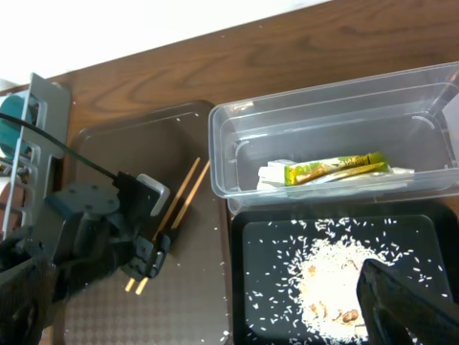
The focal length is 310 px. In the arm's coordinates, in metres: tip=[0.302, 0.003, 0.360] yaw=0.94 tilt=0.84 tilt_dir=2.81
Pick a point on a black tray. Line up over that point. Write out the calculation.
Black tray: pixel (427, 216)
Where the gripper would land: (284, 290)
Gap right in the picture ≈ 0.186 m
Gap up in the picture ≈ 0.089 m
Picture right, in the arm's axes = (cos(yaw), sin(yaw)) = (cos(0.94), sin(0.94)) = (0.590, 0.808)
Picture up, in the arm's axes = (-sin(yaw), cos(yaw)) = (-0.808, 0.590)
Move = gap right * picture right + gap up * picture up = 0.186 * (0.590, 0.808) + 0.089 * (-0.808, 0.590) = (0.038, 0.203) m
Target = tip + move = (0.302, 0.003) + (0.038, 0.203) = (0.340, 0.206) m
Length of the move = sqrt(0.038^2 + 0.203^2) = 0.207 m
Lined up already (within 0.02 m)? 0.207 >= 0.02, so no
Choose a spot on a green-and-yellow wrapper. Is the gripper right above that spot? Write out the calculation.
Green-and-yellow wrapper: pixel (302, 172)
Where the gripper would land: (284, 290)
Gap right in the picture ≈ 0.039 m
Gap up in the picture ≈ 0.152 m
Picture right, in the arm's axes = (cos(yaw), sin(yaw)) = (cos(0.94), sin(0.94)) = (0.590, 0.808)
Picture up, in the arm's axes = (-sin(yaw), cos(yaw)) = (-0.808, 0.590)
Move = gap right * picture right + gap up * picture up = 0.039 * (0.590, 0.808) + 0.152 * (-0.808, 0.590) = (-0.100, 0.121) m
Target = tip + move = (0.302, 0.003) + (-0.100, 0.121) = (0.202, 0.124) m
Length of the move = sqrt((-0.100)^2 + 0.121^2) = 0.157 m
Lined up (within 0.02 m)? 0.157 >= 0.02, so no
